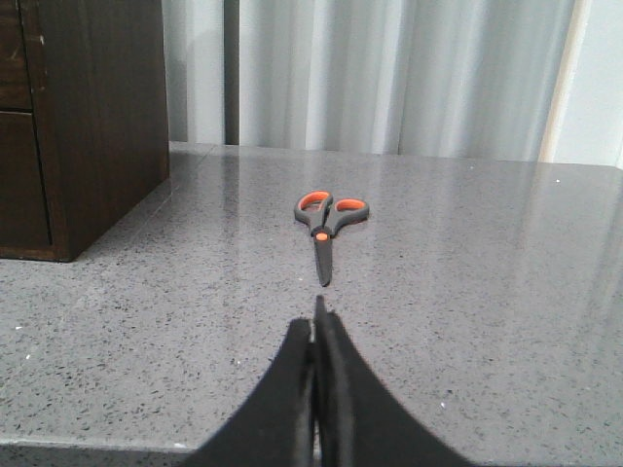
Nudging the drawer at (22, 201) so it sits further from the image's vertical centre line means moving it which way, left or right?
A. right B. left
Answer: B
If an object at the centre and the drawer at (22, 201) were listed from right to left, would the drawer at (22, 201) be listed after or before the centre object?
A. before B. after
Answer: B
